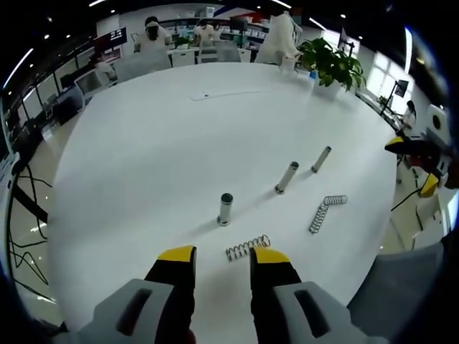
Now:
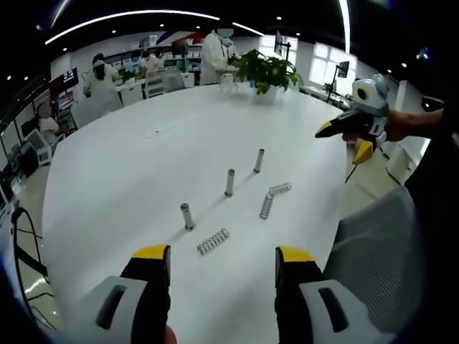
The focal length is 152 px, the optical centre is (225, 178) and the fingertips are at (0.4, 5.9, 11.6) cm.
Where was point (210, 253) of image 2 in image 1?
[240, 260]
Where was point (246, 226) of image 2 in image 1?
[291, 238]
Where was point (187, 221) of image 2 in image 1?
[222, 214]
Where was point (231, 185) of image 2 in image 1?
[288, 180]
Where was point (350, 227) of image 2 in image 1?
[383, 267]
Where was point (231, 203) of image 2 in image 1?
[279, 202]
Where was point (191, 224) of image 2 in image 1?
[226, 218]
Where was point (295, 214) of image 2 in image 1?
[344, 237]
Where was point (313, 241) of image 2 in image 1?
[350, 273]
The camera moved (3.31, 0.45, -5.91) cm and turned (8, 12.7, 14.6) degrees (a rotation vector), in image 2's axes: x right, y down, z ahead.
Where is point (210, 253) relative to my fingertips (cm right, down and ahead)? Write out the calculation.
In image 1: (240, 260)
Lens distortion: noticeable, but triangulation still works here
Corrected for the turn = (240, 260) rotated by (-8, -12.7, -14.6) degrees = (231, 286)
Disparity in y = 286 − 253 = 33 px
Pixels from centre = 286 − 178 = 108 px
Depth = (focal length × move down − pixels from centre × move ahead) ÷ disparity = (152 × 0.45 − 108 × (-5.91)) ÷ 33 = (68.4 − (-638.28)) ÷ 33 = 706.68 ÷ 33 = 21.4 cm
Right of the camera ≈ -2.3 cm
Down from the camera ≈ 11.6 cm
From the fingertips = (right, down, depth) − fingertips = (-2.3, 11.6, 21.4) − (0.4, 5.9, 11.6) = (-2.7, 5.7, 9.8) cm
Is that point where the fingertips would close? no
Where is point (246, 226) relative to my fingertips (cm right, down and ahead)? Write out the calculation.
In image 1: (291, 238)
Lens distortion: too large to triangulate
Depth by eye ≈ 24.2 cm
Right of the camera ≈ 3.4 cm
Down from the camera ≈ 8.0 cm
From the fingertips = (right, down, depth) − fingertips = (3.4, 8.0, 24.2) − (0.4, 5.9, 11.6) = (3.0, 2.1, 12.6) cm
Is that point where the fingertips would close? no
